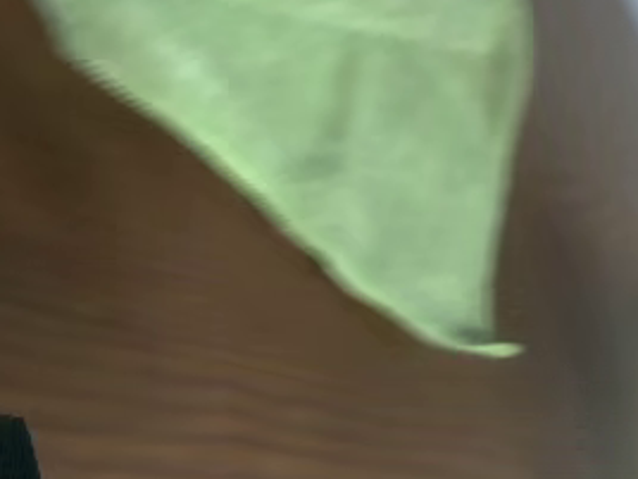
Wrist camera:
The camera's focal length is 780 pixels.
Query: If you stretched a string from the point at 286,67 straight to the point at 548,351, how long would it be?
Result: About 12 in, straight-line.
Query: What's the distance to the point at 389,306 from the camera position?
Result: The point at 389,306 sits about 13 in away.
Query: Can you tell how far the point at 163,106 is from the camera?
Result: Estimated at 9 in.
